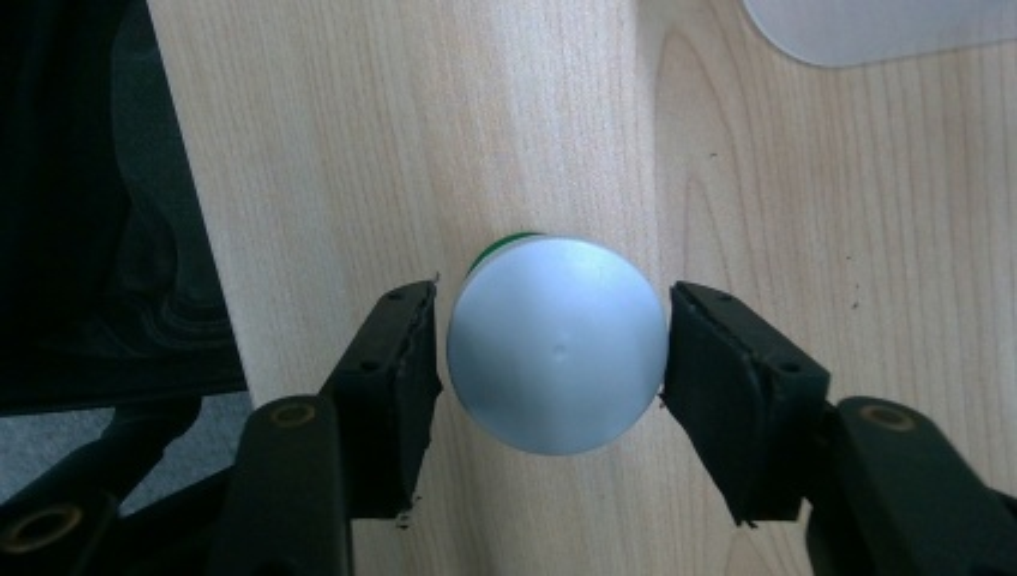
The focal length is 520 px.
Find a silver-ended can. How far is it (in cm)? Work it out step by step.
Pixel: (555, 346)
Edges: (447, 339), (667, 352)
Apparent size = √((667 − 447)² + (352 − 339)²) = 220 px
Physical size ≈ 3.7 cm
Depth = focal length × physical size ÷ apparent size = 520 × 3.7 ÷ 220 = 8.7 cm
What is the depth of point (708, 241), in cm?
14.8
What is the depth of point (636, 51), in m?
0.140
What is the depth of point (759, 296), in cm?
15.0
